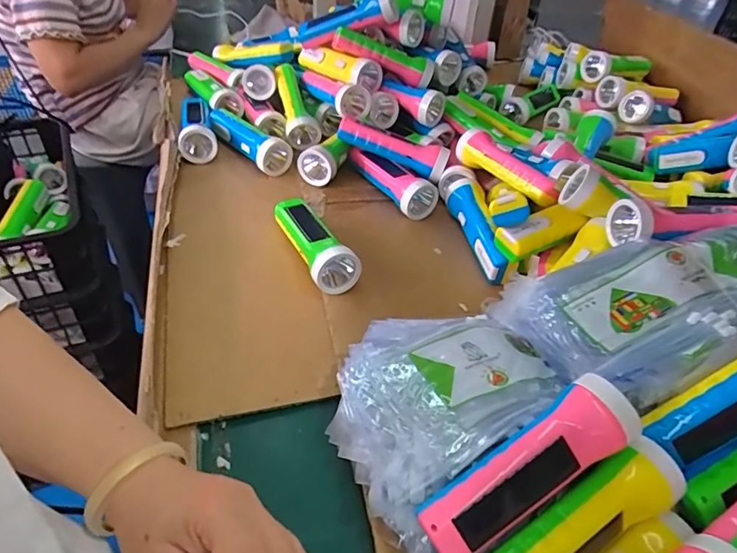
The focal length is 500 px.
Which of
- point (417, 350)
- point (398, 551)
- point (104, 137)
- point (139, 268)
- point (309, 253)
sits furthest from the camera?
point (139, 268)

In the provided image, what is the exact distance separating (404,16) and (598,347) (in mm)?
634

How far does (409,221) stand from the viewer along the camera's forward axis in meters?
0.68

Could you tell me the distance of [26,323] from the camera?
14.58 inches

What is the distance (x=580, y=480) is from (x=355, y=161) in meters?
0.55

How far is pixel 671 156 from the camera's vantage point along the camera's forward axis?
73.1 cm

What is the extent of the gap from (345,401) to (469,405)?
4.17 inches

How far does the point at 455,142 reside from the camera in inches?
29.47

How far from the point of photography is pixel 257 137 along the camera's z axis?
757 mm

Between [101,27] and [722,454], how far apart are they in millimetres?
1234

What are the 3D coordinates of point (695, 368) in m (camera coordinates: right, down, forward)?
(0.250, 0.070, 0.380)

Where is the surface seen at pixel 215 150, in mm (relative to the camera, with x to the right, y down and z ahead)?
(-227, -187, 750)

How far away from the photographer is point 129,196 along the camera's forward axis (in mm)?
1235

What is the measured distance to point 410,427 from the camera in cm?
38.7

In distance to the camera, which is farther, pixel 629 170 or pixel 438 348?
pixel 629 170

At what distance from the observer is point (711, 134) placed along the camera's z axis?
0.72m

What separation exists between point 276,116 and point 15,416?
60.4cm

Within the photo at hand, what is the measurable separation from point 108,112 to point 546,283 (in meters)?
1.06

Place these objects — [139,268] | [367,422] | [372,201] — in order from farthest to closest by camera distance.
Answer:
[139,268] → [372,201] → [367,422]

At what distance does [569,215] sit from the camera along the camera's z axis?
592 mm

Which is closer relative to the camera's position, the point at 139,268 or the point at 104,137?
the point at 104,137

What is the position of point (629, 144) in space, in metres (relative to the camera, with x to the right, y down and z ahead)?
(0.410, -0.206, 0.782)
